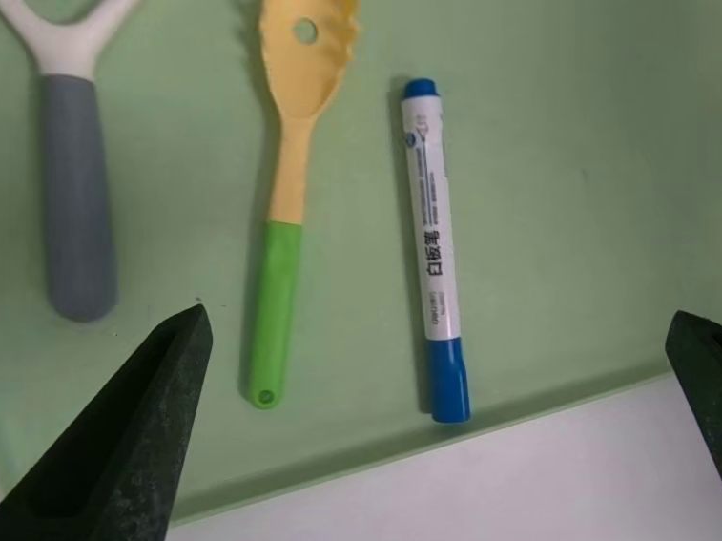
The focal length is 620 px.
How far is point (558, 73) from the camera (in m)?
0.278
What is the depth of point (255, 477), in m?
0.267
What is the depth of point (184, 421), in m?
0.109
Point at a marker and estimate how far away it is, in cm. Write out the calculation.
Position in the image: (423, 103)
Opposite edges: (419, 79), (451, 422)
Size in the image = sqrt((451 - 419)^2 + (422 - 79)^2) = 344 px
Physical size: about 14.4 cm
Distance = focal length * physical size / size in the image = 620 * 14.4 / 344 = 26.0 cm
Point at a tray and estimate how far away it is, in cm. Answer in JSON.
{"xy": [609, 93], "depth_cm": 28.7}
